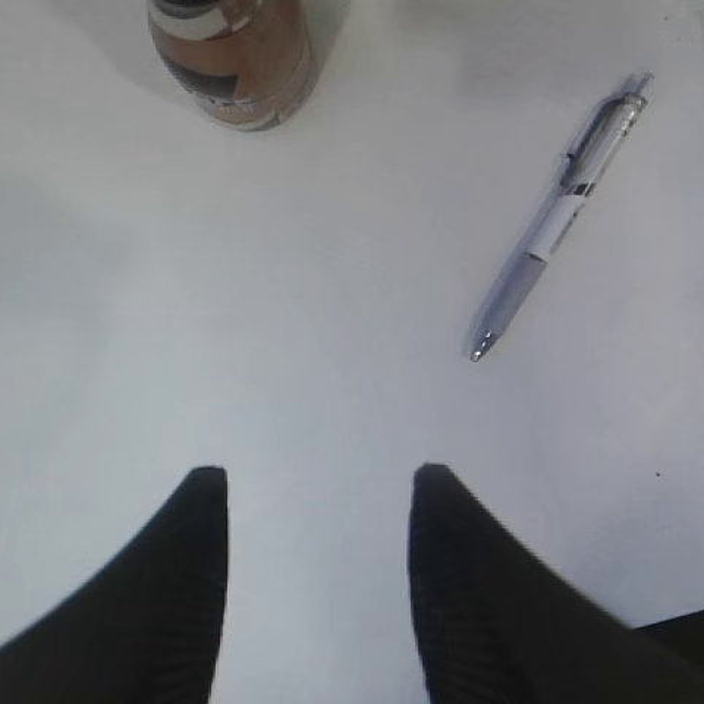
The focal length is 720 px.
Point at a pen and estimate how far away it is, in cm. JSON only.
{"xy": [588, 160], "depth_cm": 32.7}
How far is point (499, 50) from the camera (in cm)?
33.3
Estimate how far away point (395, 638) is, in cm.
35.9
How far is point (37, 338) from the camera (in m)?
0.360
